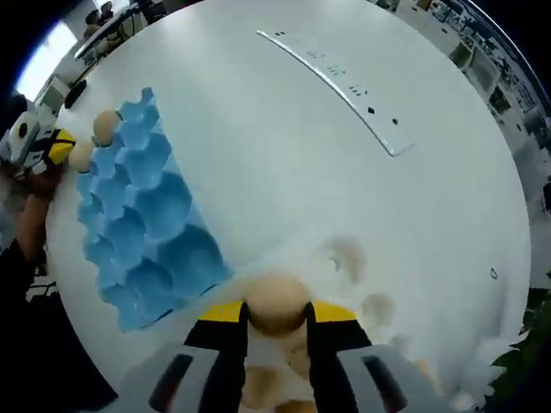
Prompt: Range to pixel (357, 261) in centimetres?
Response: 13.0 centimetres

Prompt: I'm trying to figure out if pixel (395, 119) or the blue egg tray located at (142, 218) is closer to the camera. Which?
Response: The blue egg tray located at (142, 218)

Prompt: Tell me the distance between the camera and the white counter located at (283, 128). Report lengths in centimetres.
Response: 17.0 centimetres

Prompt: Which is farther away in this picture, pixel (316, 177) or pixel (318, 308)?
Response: Pixel (316, 177)

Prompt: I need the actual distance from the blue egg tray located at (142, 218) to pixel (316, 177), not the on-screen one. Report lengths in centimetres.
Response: 15.1 centimetres

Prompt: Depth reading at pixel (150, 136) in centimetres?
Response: 14.1 centimetres

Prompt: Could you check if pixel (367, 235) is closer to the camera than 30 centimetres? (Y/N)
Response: Y

